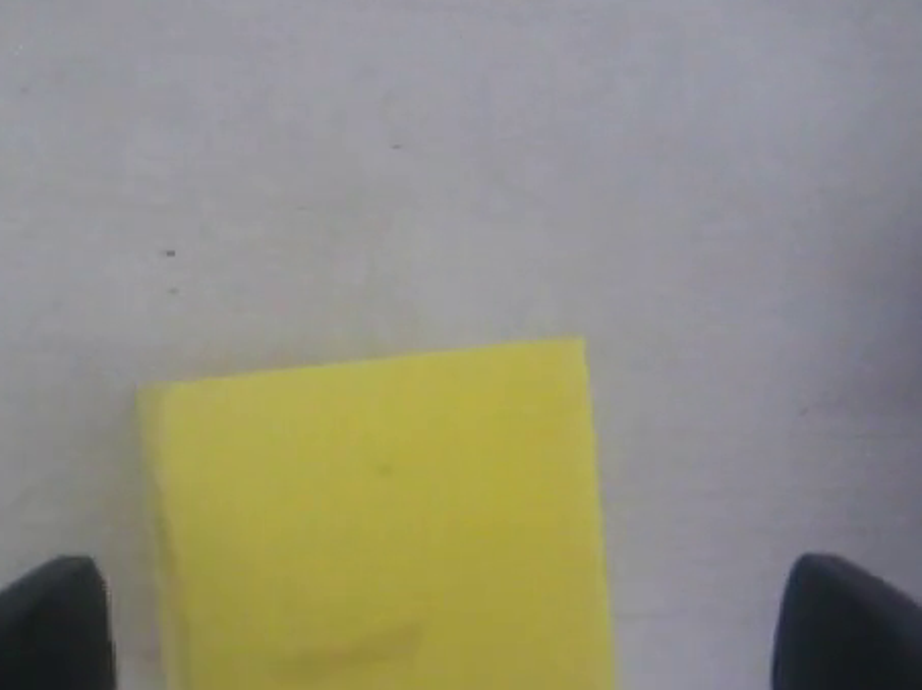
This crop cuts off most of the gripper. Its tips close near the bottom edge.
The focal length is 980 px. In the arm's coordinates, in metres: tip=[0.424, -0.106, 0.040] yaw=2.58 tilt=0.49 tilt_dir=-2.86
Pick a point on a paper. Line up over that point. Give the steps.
Paper: pixel (381, 554)
Spot straight below the gripper: (420, 648)
Gap right in the image ≈ -0.006 m
Gap up in the image ≈ 0.013 m
Image right, in the arm's axes = (cos(yaw), sin(yaw)) = (cos(2.58), sin(2.58)) = (-0.846, 0.533)
Image up, in the arm's axes = (-sin(yaw), cos(yaw)) = (-0.533, -0.846)
Move = gap right * image right + gap up * image up = -0.006 * (-0.846, 0.533) + 0.013 * (-0.533, -0.846) = (-0.002, -0.014) m
Target = tip + move = (0.424, -0.106) + (-0.002, -0.014) = (0.422, -0.120) m
Distance to move = sqrt((-0.002)^2 + (-0.014)^2) = 0.014 m
Lined up to begin with (within 0.02 m)? 0.014 < 0.02, so yes
